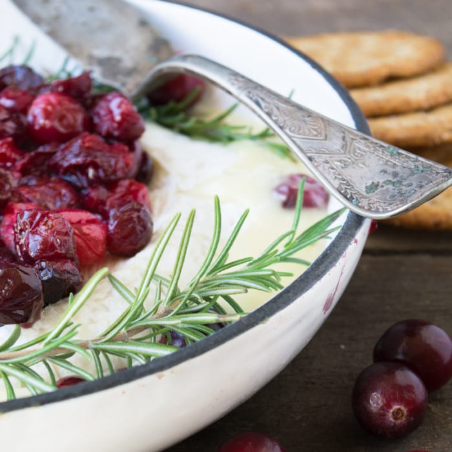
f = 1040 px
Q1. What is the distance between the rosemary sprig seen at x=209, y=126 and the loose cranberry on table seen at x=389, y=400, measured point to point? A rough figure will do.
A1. About 9 cm

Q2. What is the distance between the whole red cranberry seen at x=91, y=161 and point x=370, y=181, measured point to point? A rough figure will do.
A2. About 6 cm

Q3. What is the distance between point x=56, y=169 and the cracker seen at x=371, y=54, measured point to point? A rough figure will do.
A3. About 13 cm

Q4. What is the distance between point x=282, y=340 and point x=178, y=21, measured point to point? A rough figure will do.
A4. About 12 cm

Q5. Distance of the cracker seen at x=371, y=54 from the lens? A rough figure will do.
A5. About 32 cm

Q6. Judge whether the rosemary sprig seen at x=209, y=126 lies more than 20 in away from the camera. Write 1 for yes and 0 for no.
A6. 0

